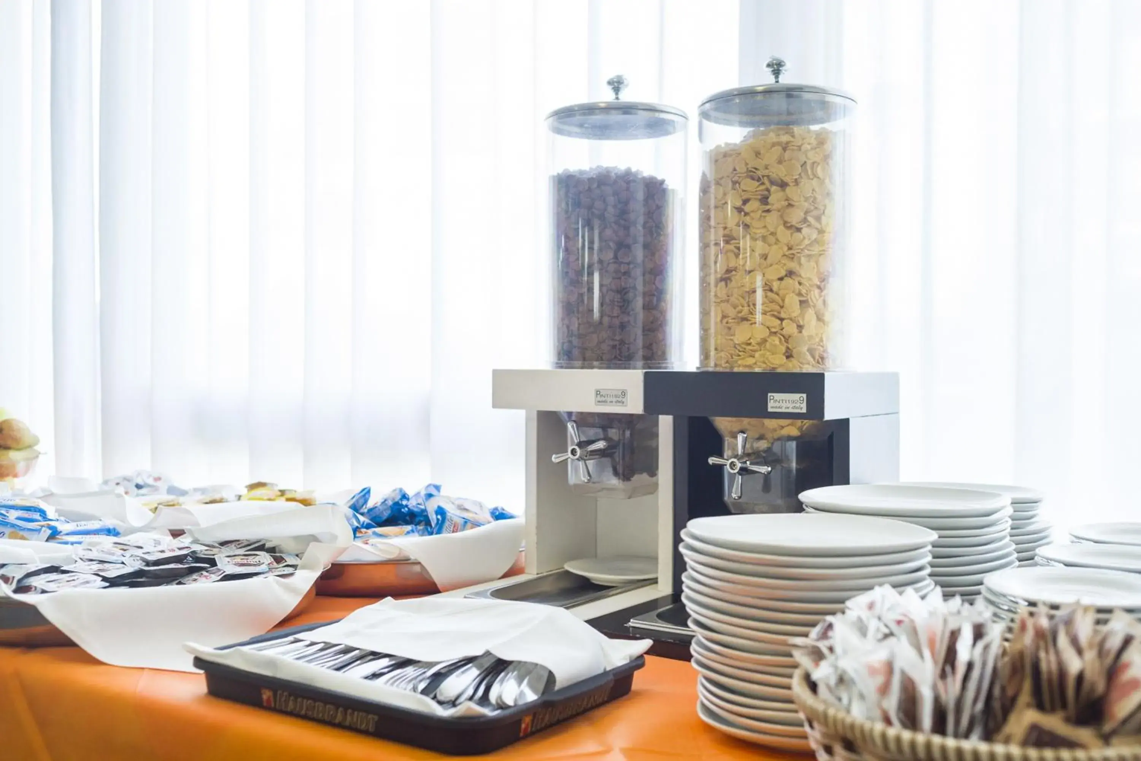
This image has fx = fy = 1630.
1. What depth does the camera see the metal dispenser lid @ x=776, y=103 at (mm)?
Approx. 1719 mm
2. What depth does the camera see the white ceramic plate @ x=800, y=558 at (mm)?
Approx. 1313 mm
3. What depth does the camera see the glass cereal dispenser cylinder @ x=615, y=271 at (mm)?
Approx. 1829 mm
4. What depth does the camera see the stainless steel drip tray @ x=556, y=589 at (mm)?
Approx. 1898 mm
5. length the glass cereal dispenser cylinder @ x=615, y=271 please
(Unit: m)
Approx. 0.47 m
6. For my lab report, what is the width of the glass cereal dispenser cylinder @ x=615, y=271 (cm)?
Approx. 14 cm
